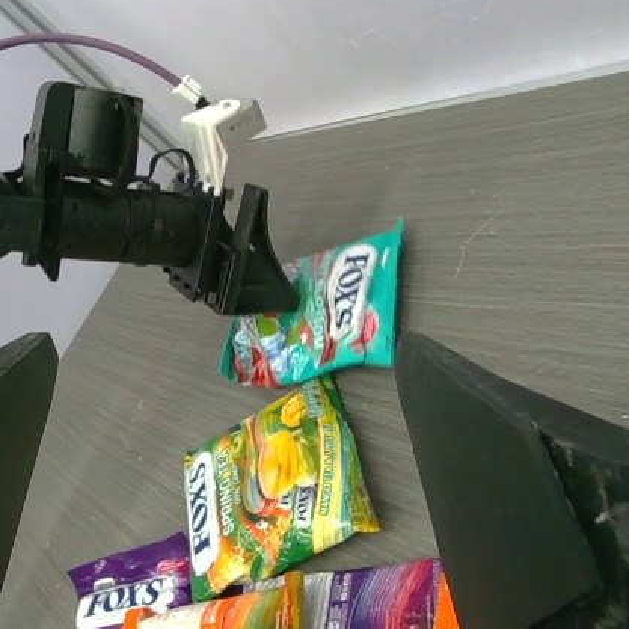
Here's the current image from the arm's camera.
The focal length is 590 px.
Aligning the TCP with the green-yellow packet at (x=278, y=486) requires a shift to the right.
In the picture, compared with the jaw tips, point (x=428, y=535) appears lower.
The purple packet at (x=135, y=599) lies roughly 369 mm from the fingertips.
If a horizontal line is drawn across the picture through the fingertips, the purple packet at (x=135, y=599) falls below it.
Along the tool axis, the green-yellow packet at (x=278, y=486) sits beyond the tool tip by 64 mm.
